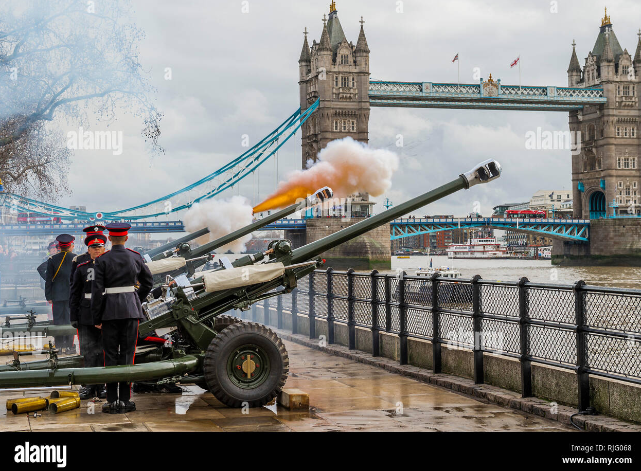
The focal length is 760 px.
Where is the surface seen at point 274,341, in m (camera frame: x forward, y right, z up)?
(7.12, -0.42, -0.99)

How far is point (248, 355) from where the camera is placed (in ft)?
23.0

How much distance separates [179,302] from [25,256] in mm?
69728

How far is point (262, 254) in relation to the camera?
810 cm

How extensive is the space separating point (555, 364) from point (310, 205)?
3.68 metres

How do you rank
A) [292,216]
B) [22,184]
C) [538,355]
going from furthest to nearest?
1. [292,216]
2. [22,184]
3. [538,355]

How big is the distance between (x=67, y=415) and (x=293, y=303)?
6.95 metres

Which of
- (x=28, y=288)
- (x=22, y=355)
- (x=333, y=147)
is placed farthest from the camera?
(x=28, y=288)

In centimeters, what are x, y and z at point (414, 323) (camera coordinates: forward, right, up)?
(942, 116, -109)

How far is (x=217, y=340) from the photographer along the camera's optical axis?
6.91 meters

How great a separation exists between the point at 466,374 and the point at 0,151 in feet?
37.8

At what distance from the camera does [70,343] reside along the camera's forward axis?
1122cm

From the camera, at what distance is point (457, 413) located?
22.8 feet

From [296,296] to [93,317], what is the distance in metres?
6.50

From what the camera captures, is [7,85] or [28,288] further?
[28,288]

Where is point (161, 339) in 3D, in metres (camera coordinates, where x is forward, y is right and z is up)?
(7.48, -1.55, -1.01)

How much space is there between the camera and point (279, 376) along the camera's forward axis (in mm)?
7082

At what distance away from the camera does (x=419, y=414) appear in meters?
6.88

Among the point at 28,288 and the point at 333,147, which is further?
the point at 28,288

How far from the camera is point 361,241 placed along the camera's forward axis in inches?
2756

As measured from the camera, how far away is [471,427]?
6406 millimetres

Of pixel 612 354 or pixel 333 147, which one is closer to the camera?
pixel 612 354
